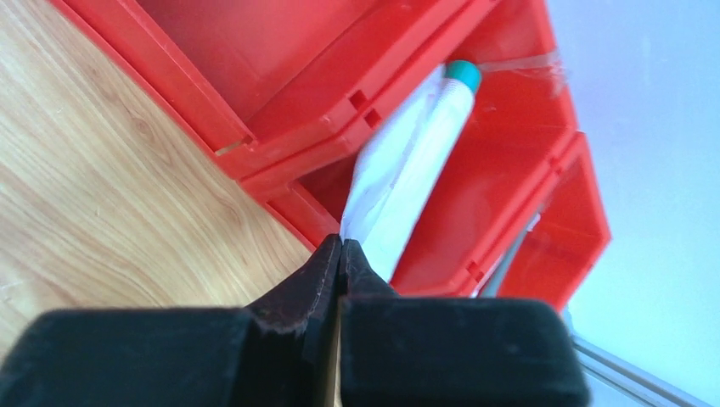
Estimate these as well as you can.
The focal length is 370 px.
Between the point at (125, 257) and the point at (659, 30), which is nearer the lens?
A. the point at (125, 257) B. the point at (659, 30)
A
